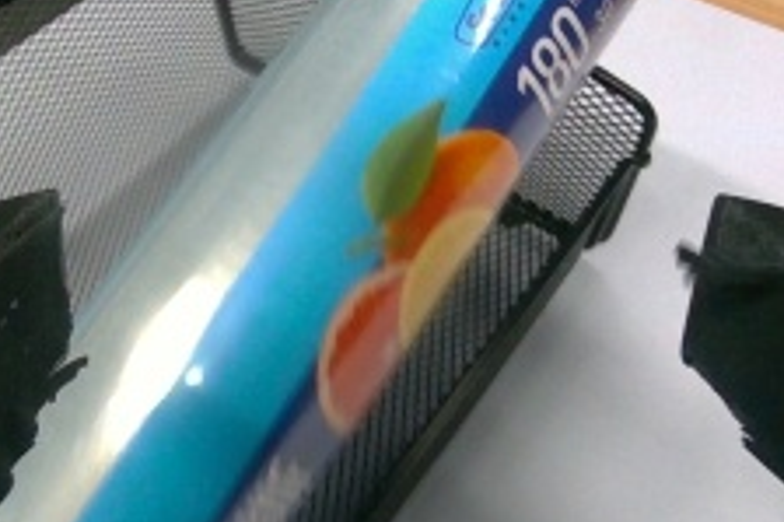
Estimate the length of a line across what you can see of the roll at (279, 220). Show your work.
Real size ≈ 5.6 cm
Opposite edges: (199, 165), (421, 317)
Size in the image = √((421 − 199)² + (317 − 165)²) = 269 px
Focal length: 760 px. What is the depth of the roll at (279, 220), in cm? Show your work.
Depth = focal length × real size ÷ size in the image = 760 × 5.6 ÷ 269 = 15.8 cm
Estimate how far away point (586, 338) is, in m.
0.25
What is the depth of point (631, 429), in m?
0.23
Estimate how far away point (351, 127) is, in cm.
14.7
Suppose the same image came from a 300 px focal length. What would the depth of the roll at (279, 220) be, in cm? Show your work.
Depth = focal length × real size ÷ size in the image = 300 × 5.6 ÷ 269 = 6.2 cm
